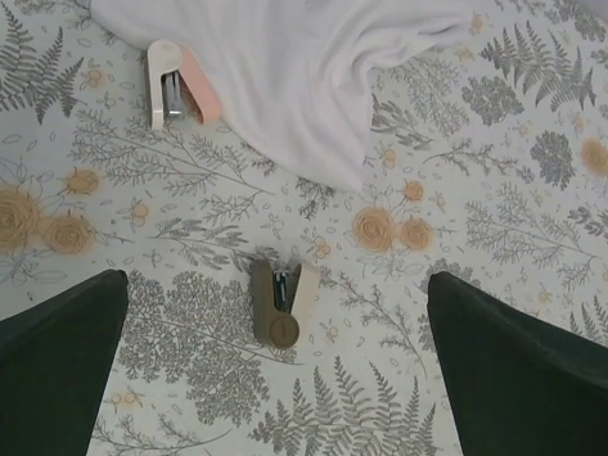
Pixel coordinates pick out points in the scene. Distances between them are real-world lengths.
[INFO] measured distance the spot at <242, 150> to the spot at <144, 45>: 11cm
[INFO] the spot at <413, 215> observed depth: 44cm
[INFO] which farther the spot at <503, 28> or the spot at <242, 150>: the spot at <503, 28>
